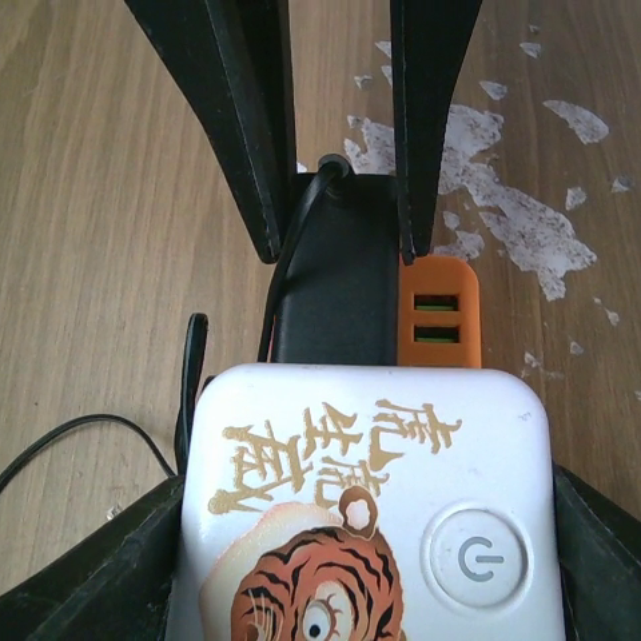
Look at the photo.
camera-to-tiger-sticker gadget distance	2.8 inches
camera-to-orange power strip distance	5.9 inches
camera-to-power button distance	2.9 inches
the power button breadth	0.5 inches
